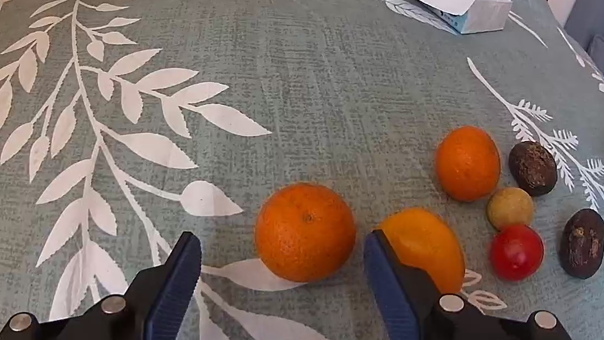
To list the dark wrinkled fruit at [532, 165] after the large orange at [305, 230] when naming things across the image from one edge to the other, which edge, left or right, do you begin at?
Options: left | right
left
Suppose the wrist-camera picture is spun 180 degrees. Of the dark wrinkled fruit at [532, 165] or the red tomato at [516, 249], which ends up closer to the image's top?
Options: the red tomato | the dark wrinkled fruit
the red tomato
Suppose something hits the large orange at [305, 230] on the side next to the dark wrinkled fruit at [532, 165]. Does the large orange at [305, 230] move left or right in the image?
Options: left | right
left
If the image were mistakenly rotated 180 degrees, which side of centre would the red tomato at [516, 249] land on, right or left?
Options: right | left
left
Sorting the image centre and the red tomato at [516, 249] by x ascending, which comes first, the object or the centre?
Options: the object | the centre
the centre
